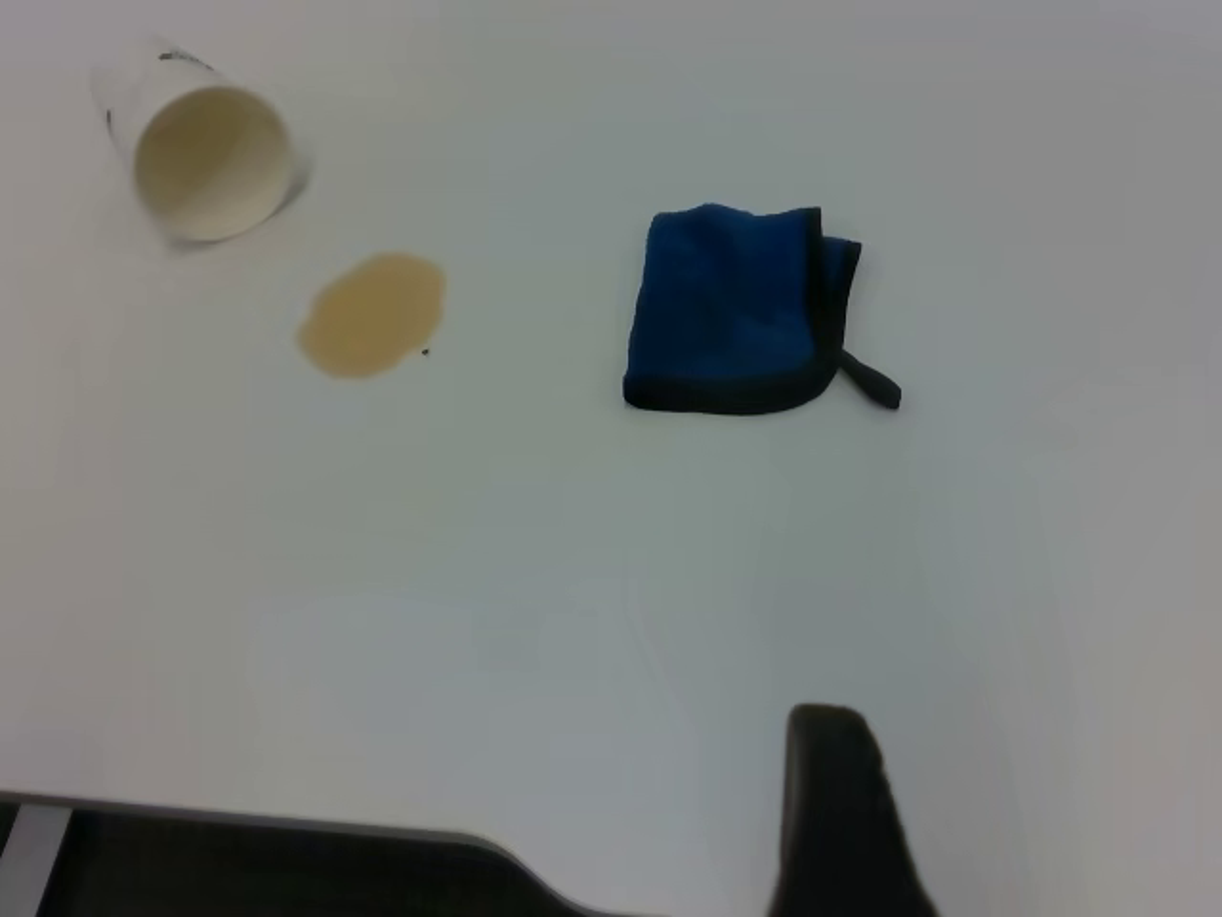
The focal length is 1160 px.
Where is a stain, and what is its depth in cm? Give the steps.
Position in the image: (373, 316)
Opposite edges: (310, 358), (441, 273)
Apparent size = √((441 − 310)² + (358 − 273)²) = 156 px
Real size ≈ 8.5 cm
Distance from the camera = focal length × real size / apparent size = 1160 × 8.5 / 156 = 63.2 cm
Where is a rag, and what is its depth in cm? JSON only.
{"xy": [736, 308], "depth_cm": 59.1}
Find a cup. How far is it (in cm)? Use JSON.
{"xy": [201, 144], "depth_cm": 63.7}
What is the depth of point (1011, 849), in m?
0.452
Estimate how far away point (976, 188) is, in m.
0.644
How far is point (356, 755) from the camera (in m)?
0.490
